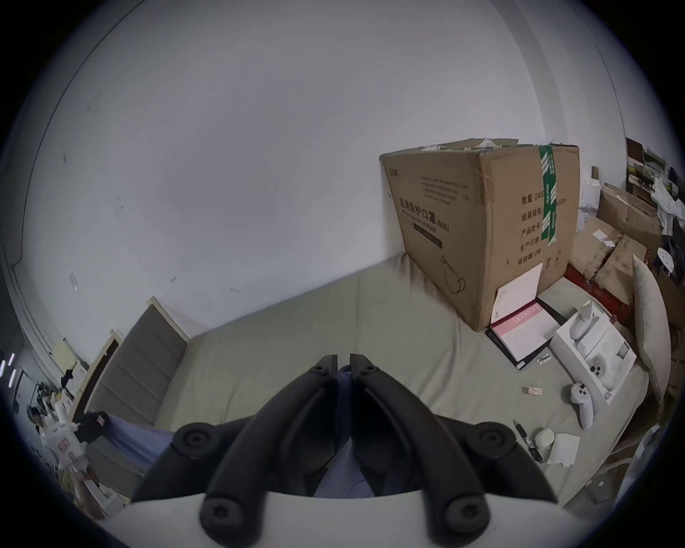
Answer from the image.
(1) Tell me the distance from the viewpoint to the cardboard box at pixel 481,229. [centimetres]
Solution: It's about 36.2 centimetres away.
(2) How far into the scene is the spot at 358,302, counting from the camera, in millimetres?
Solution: Estimated at 834 millimetres.
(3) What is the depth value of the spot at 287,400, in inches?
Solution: 2.6 inches.
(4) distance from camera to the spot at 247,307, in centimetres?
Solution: Looks like 106.1 centimetres.
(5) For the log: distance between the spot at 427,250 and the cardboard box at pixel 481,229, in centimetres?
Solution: Best guess: 35.9 centimetres.
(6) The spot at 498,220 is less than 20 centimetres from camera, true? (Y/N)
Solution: N
